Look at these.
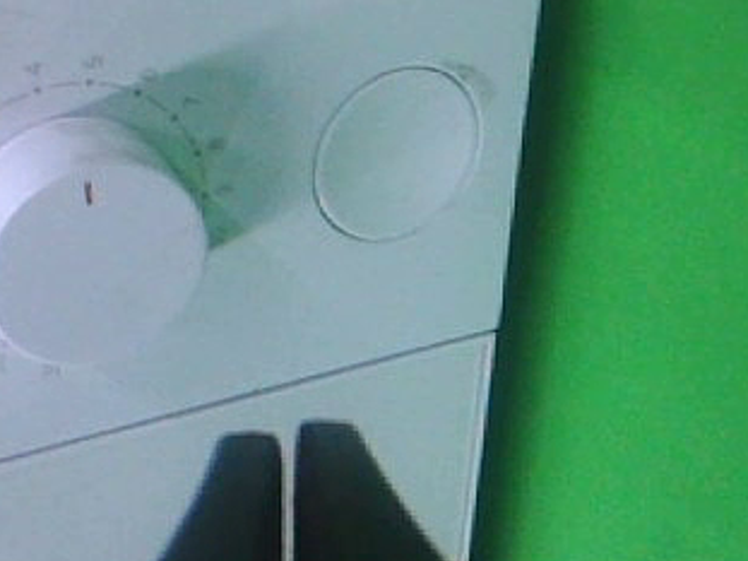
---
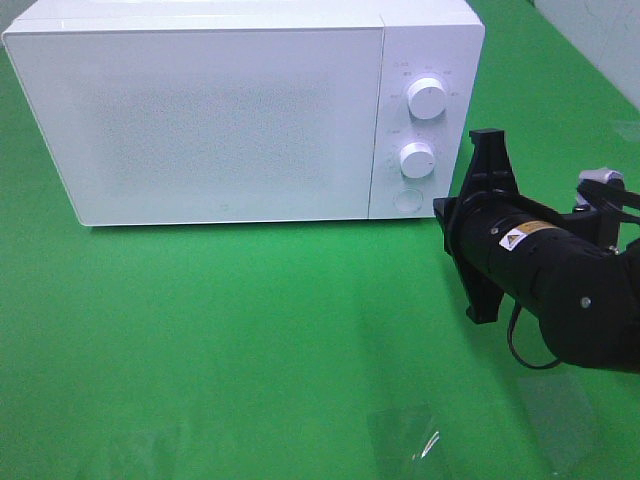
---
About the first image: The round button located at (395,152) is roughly 3.4 cm across.
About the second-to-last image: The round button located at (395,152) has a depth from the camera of 21.4 cm.
